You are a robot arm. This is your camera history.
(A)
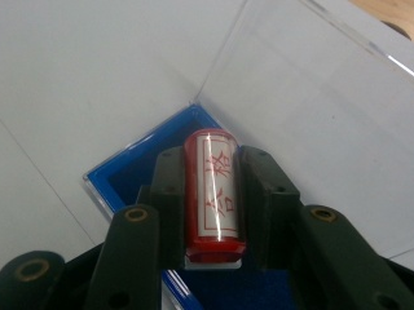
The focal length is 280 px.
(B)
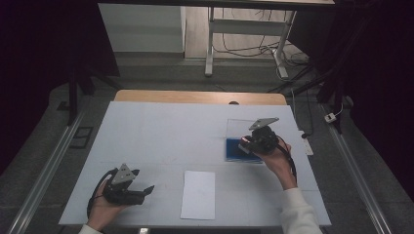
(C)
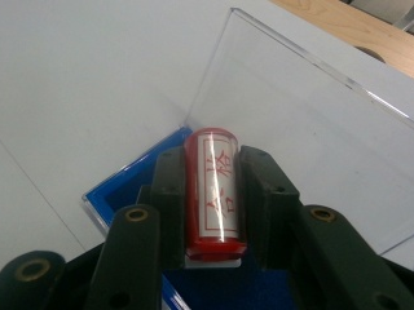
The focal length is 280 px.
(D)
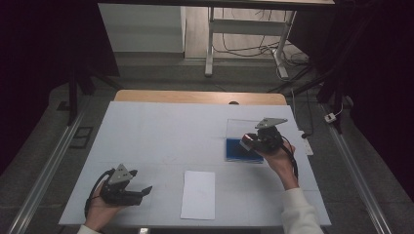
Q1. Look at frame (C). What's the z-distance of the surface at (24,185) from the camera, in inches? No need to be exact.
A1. 7 inches

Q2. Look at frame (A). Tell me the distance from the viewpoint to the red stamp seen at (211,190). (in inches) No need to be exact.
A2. 3 inches

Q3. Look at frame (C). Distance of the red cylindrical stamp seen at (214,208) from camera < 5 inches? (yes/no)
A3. yes

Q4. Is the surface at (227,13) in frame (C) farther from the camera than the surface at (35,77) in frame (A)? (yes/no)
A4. yes

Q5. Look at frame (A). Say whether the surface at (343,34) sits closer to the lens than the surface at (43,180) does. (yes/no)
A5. no

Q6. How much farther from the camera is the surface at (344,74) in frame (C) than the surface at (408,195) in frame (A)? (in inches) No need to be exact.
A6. 3 inches

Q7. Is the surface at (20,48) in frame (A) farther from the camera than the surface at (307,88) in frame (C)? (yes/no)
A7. no

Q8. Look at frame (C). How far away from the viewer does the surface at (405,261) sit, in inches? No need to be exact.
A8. 7 inches

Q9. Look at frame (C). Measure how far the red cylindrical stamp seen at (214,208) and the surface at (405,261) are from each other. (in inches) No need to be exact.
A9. 6 inches

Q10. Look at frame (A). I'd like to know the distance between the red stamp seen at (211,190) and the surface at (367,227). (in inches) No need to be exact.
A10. 5 inches

